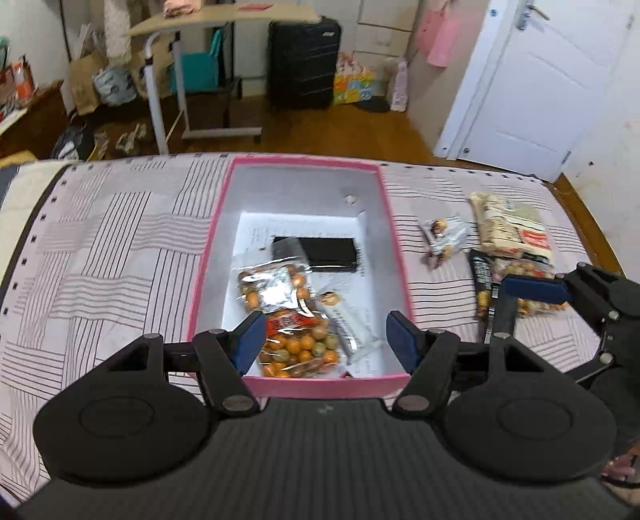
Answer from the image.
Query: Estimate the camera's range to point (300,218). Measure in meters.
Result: 0.469
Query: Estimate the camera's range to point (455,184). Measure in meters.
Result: 0.582
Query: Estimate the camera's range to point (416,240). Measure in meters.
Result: 0.466
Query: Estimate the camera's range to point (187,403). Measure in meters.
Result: 0.056
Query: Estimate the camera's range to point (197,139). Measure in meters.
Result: 1.266
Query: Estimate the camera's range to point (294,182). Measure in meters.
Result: 0.423
